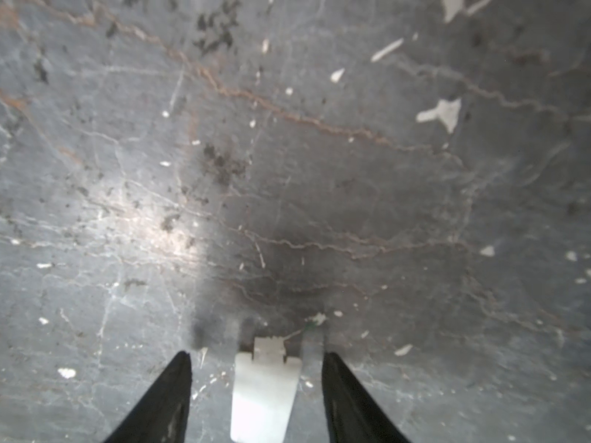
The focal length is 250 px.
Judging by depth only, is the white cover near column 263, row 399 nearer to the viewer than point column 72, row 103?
nope
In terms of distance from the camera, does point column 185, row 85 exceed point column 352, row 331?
nope
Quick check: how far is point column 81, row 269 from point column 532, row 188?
14.9cm
